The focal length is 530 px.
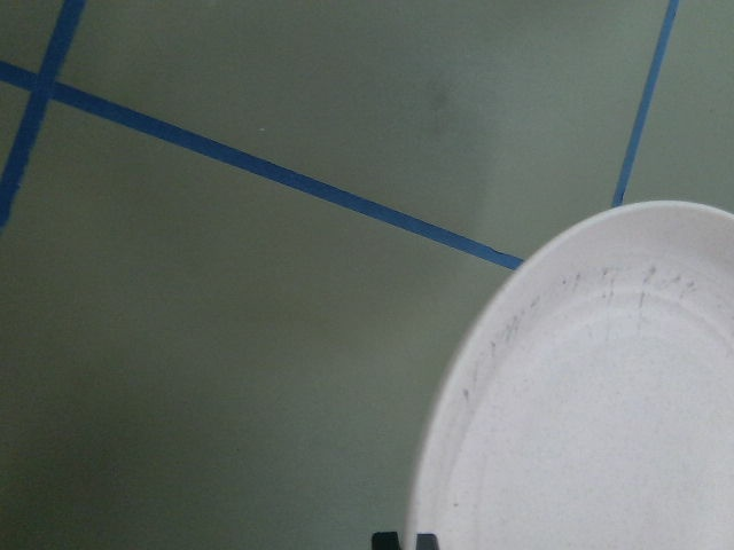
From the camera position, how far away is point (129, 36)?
0.300 meters

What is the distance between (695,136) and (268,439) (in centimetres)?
42.6

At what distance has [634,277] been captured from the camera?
8.01 inches

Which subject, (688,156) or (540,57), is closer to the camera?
(540,57)

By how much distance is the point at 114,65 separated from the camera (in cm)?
29.9

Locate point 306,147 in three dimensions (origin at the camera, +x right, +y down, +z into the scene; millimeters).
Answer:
(-39, -84, 340)

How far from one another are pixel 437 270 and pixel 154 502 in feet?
0.776

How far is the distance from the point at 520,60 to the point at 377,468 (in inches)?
12.23

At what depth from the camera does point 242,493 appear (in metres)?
0.345

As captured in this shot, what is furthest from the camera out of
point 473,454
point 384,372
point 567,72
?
point 567,72

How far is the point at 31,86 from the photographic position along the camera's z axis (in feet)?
0.939

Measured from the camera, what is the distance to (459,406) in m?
0.176

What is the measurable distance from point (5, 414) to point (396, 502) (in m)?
0.254

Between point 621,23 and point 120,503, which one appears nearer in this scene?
point 120,503

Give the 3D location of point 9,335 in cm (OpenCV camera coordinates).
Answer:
(-19.7, 3.1, 29.3)

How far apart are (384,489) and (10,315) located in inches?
10.26

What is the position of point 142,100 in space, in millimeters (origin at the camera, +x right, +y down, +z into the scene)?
(-129, -102, 306)

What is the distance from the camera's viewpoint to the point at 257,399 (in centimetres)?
34.3

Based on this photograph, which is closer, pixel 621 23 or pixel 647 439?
pixel 647 439

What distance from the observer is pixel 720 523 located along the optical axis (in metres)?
0.224

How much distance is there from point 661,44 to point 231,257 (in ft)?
1.261

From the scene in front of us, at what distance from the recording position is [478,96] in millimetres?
379

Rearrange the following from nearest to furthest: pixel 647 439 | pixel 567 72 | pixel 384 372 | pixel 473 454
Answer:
pixel 473 454 → pixel 647 439 → pixel 384 372 → pixel 567 72
